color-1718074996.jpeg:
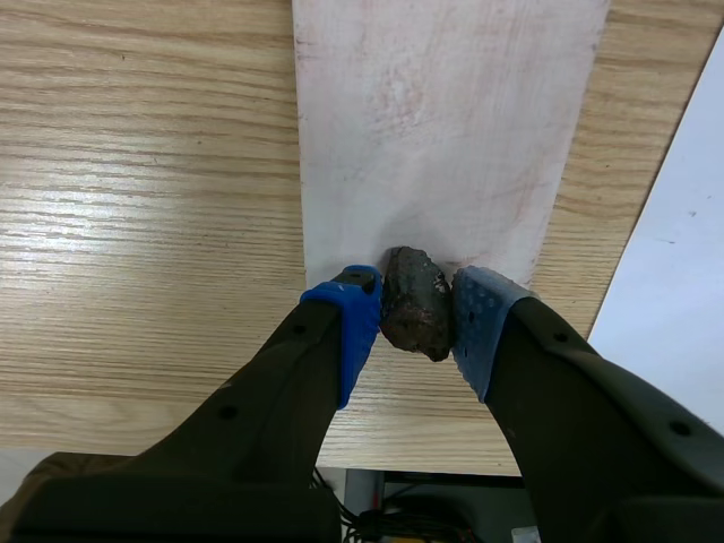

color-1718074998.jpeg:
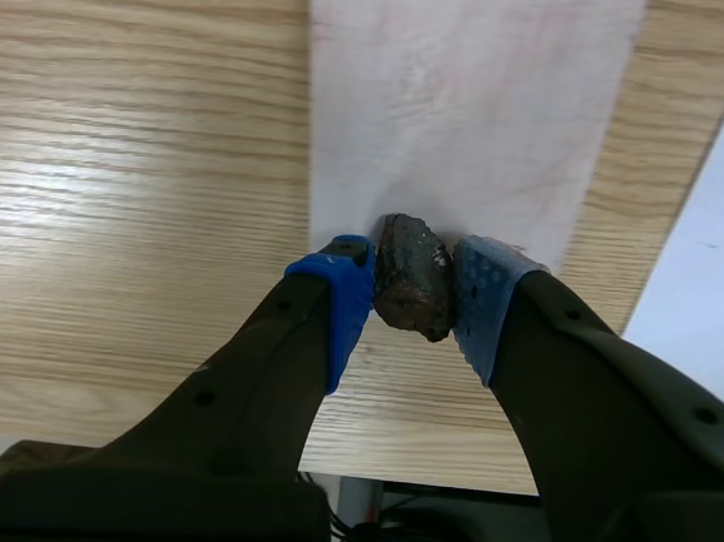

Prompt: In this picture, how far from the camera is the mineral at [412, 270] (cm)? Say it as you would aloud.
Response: thirteen centimetres

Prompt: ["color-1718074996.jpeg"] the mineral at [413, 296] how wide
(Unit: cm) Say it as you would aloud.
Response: two centimetres

